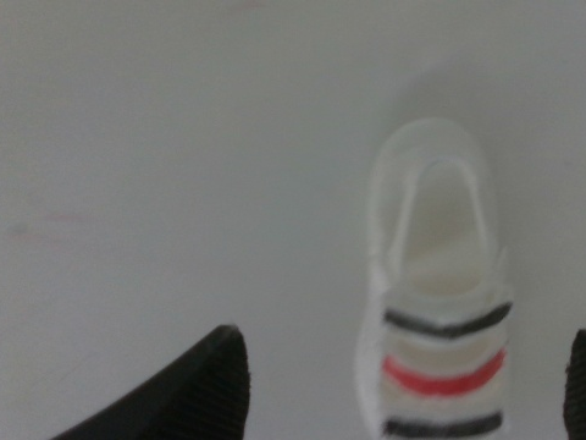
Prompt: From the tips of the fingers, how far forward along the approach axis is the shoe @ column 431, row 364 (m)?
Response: About 0.050 meters along the axis.

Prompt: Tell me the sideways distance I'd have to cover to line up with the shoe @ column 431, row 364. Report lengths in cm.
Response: Just about 1.1 centimeters to the right.

